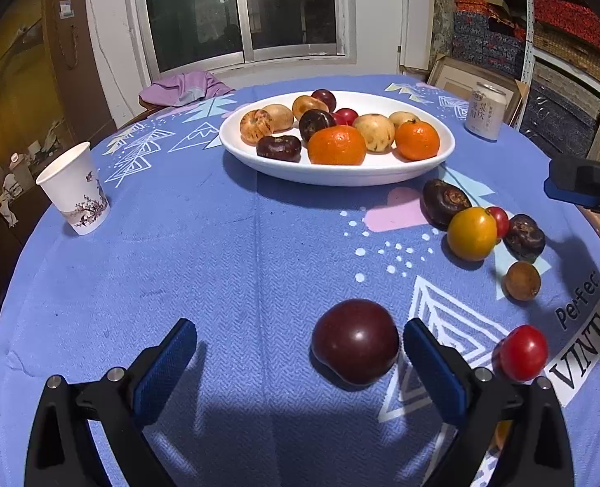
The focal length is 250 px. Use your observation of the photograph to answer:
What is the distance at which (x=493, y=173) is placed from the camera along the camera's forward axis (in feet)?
0.772

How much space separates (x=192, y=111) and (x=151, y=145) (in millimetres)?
138

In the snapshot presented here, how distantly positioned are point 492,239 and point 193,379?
20.0cm

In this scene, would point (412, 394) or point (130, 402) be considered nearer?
point (130, 402)

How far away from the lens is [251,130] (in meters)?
0.248

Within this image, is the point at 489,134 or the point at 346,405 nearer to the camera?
the point at 346,405

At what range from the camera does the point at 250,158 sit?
0.186 metres

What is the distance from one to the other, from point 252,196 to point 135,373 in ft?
0.565

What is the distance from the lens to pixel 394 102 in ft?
1.003

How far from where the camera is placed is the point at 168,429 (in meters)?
0.091

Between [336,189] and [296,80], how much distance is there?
0.444m

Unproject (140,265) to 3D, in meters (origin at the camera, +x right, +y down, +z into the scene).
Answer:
(-0.123, 0.016, 0.168)

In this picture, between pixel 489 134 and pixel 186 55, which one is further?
pixel 186 55

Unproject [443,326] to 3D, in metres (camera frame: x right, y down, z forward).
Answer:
(0.083, 0.048, 0.125)

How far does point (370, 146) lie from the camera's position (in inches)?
9.13

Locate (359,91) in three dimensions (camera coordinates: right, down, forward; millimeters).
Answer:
(122, -314, 444)

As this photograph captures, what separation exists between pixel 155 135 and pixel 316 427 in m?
0.469

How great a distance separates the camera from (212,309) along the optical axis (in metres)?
0.142

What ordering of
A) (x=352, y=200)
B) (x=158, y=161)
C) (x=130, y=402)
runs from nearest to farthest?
(x=130, y=402), (x=352, y=200), (x=158, y=161)

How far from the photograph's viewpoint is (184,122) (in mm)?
385

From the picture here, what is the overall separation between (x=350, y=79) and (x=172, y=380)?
65.1 cm

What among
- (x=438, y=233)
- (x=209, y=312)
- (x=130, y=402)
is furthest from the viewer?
(x=438, y=233)

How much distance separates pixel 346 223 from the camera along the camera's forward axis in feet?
0.604
